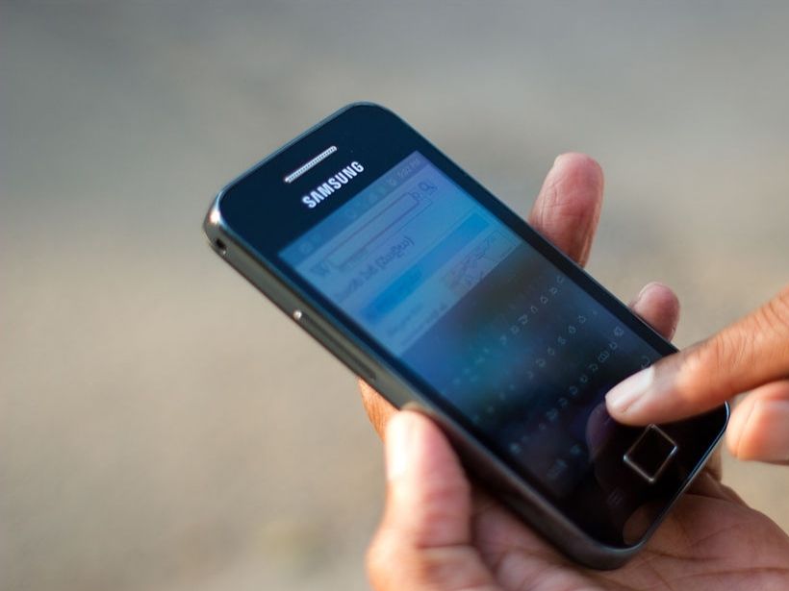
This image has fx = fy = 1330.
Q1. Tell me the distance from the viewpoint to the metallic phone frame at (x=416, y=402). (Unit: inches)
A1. 10.4

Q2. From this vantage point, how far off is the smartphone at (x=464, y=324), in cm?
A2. 27.5

